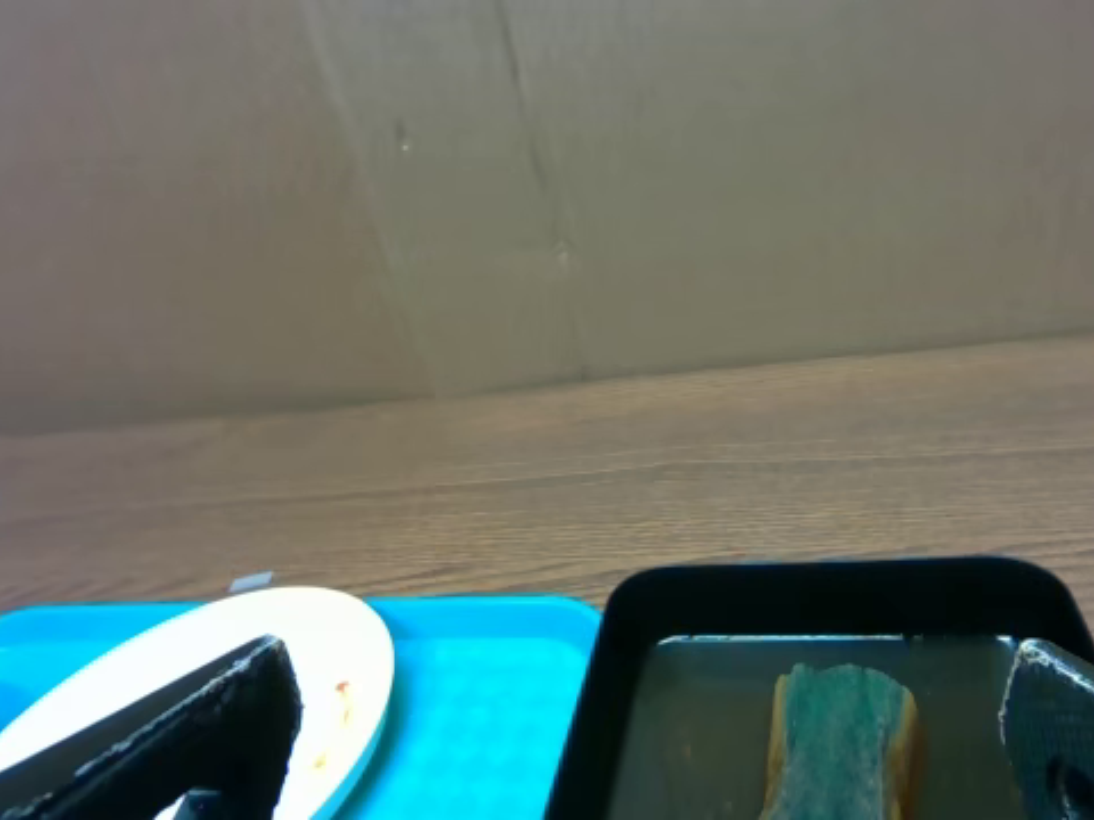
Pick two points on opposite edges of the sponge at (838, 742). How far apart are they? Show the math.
Physical size ≈ 5.2 cm
Edges: (771, 742), (917, 742)
Size in the image = 917 - 771 = 146 px
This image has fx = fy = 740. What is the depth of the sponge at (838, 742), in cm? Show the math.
Depth = focal length · physical size / size in the image = 740 · 5.2 / 146 = 26.4 cm
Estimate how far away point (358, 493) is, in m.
0.545
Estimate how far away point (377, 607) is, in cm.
39.4
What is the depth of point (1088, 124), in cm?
50.8
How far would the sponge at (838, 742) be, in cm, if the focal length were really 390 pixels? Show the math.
Depth = focal length · physical size / size in the image = 390 · 5.2 / 146 = 13.9 cm
